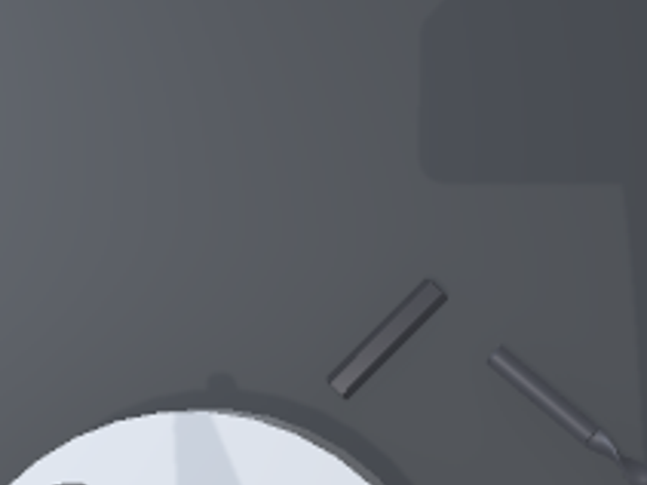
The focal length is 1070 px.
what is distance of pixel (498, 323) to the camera about 237mm
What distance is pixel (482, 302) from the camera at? about 238mm
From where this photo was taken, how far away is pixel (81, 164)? about 251mm
